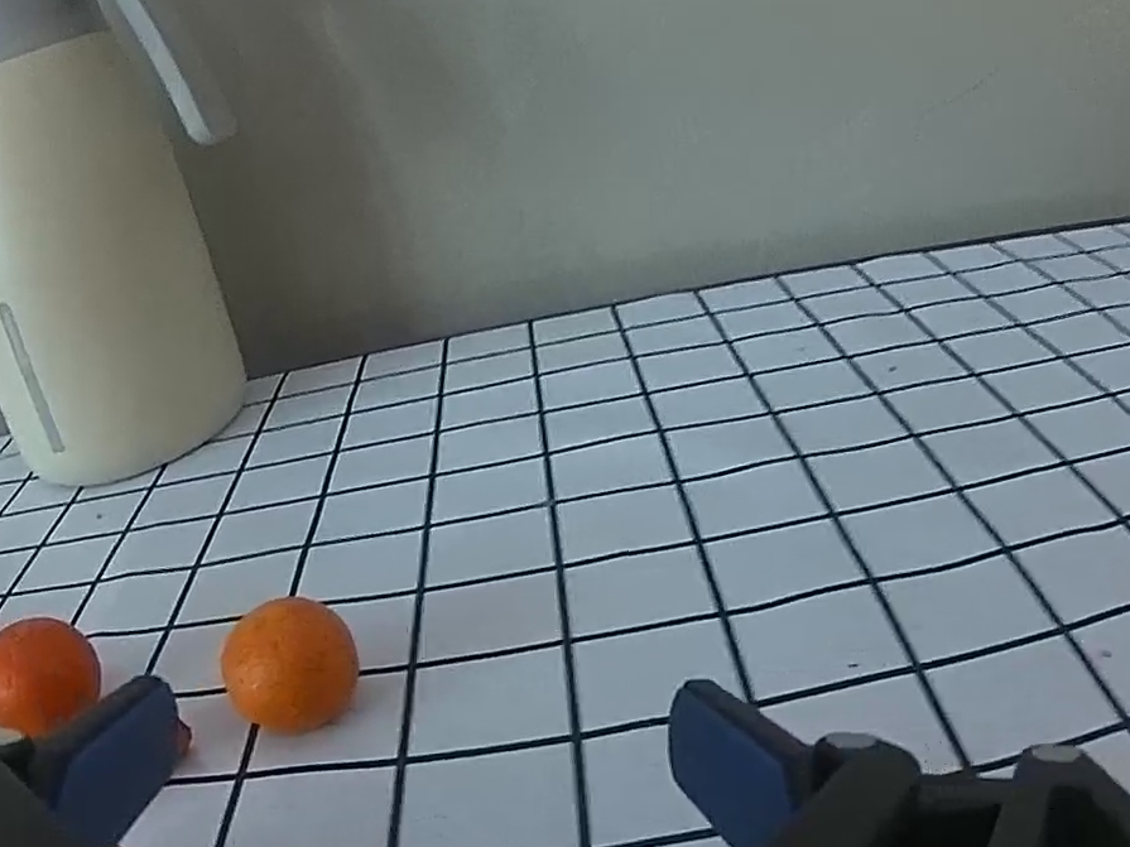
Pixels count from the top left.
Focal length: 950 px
Prompt: How wide is the round orange at (289, 658) from the gripper's point of view?
Response: That'd be about 0.038 m.

Prompt: What's the camera's distance to the round orange at (289, 658)?
Response: Roughly 0.252 m.

Prompt: What's the as-the-crow-flies distance from the round orange at (289, 658) to the cream thermos jug at (71, 236)?
Response: approx 0.255 m

